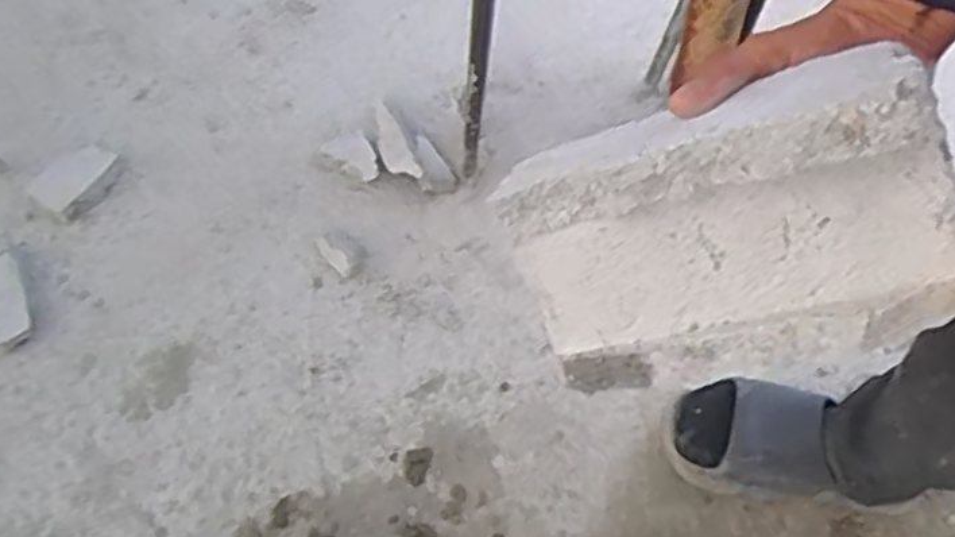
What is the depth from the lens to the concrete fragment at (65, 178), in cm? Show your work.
Opposite edges: (44, 208), (110, 151)
Real size across the line of sight ≈ 9.2 cm
Size in pixels = sqrt((110 - 44)^2 + (208 - 151)^2) = 87 px
Focal length ≈ 860 px
Distance from the camera = focal length * real size / size in pixels = 860 * 9.2 / 87 = 90.9 cm
